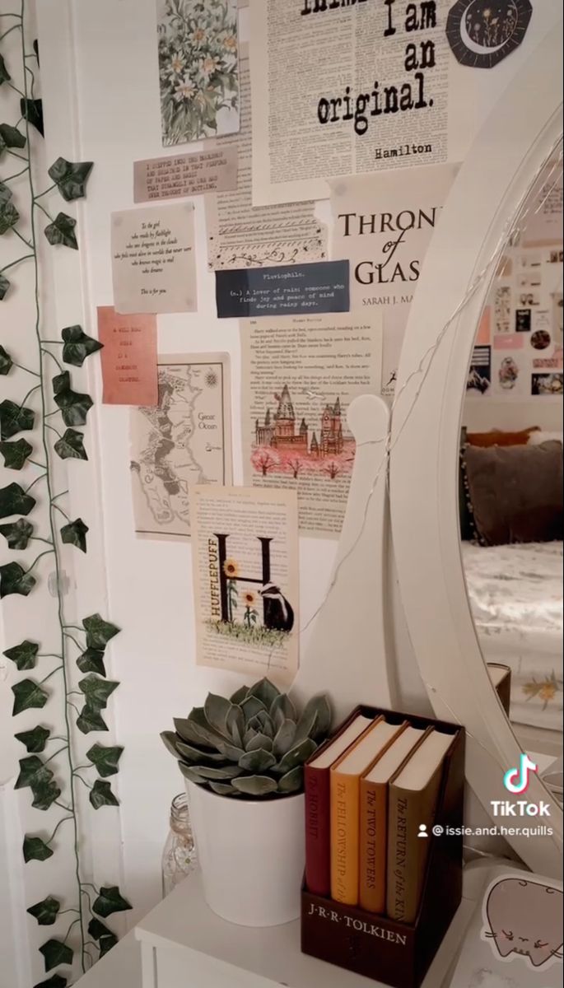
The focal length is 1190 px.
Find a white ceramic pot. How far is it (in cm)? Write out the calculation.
Position in the image: (249, 855)
Edges: (202, 785), (277, 924)
Size in pixels = √((277 − 202)² + (924 − 785)²) = 158 px
Actual size ≈ 12.0 cm
Distance = focal length × actual size ÷ size in pixels = 1190 × 12.0 ÷ 158 = 90.4 cm
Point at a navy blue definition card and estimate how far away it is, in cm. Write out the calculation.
Position in the image: (282, 290)
Edges: (216, 295), (347, 285)
Size in pixels = √((347 − 216)² + (295 − 285)²) = 131 px
Actual size ≈ 10.7 cm
Distance = focal length × actual size ÷ size in pixels = 1190 × 10.7 ÷ 131 = 97.2 cm
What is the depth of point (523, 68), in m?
0.839
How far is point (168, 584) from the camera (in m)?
1.063
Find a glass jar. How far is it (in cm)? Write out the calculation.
Position in the image: (178, 845)
Edges: (167, 894), (183, 792)
Size in pixels = √((183 − 167)² + (894 − 792)²) = 103 px
Actual size ≈ 9.3 cm
Distance = focal length × actual size ÷ size in pixels = 1190 × 9.3 ÷ 103 = 107.4 cm
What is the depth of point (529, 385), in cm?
83.7
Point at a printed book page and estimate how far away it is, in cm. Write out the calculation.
Position in the image: (306, 407)
Edges: (300, 532), (312, 316)
Size in pixels = √((312 − 300)² + (532 − 316)²) = 216 px
Actual size ≈ 17.5 cm
Distance = focal length × actual size ÷ size in pixels = 1190 × 17.5 ÷ 216 = 96.4 cm
